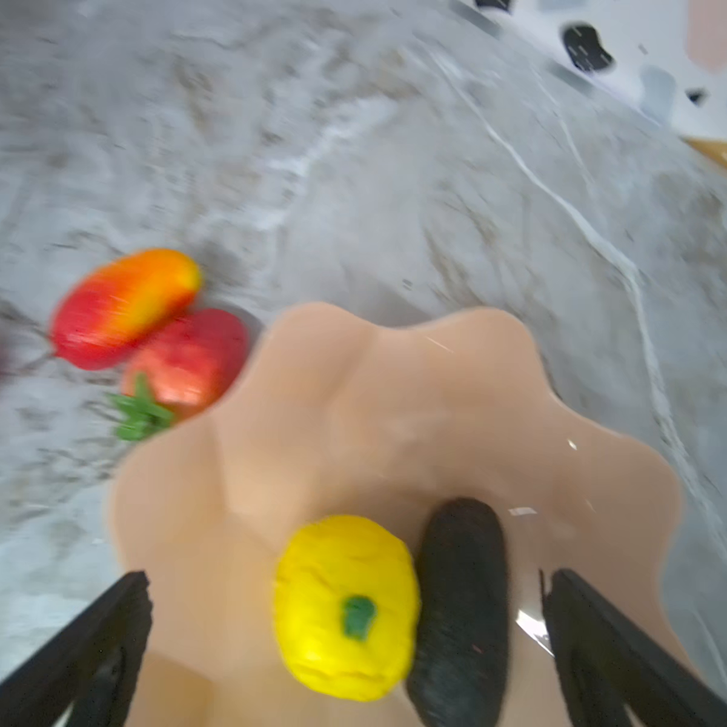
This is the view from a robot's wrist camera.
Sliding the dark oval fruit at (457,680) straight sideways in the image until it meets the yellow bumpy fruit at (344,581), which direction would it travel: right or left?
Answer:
Left.
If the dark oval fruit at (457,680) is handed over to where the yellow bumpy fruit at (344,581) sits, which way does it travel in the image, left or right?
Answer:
Left.
